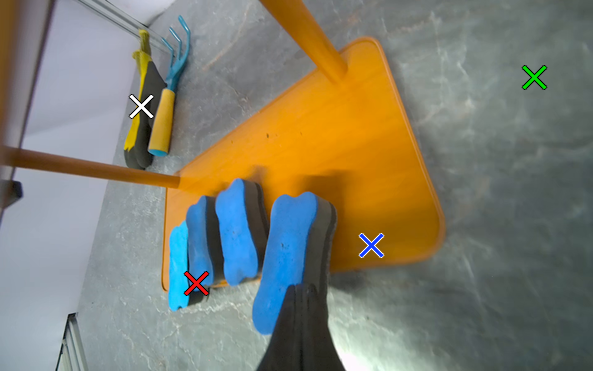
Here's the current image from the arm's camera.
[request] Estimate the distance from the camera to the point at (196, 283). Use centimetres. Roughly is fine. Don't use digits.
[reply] Seventeen centimetres.
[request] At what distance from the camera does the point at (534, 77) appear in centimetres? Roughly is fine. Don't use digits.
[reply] Ten centimetres.
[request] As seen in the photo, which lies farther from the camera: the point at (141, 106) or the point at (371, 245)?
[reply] The point at (141, 106).
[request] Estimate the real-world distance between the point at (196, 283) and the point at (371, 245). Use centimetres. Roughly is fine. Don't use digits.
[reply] Fourteen centimetres.
